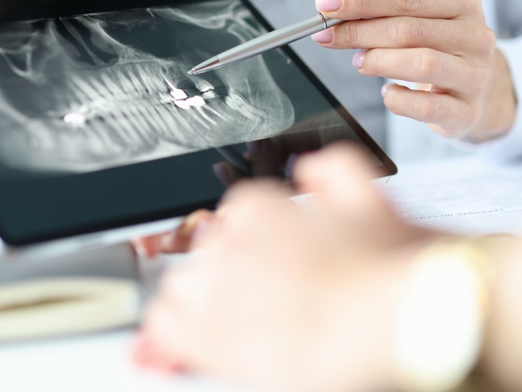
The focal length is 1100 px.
Q1. From this vantage point, how far off is the silver pen at x=267, y=43? Write numbers in words.
A1. Forty-five centimetres.

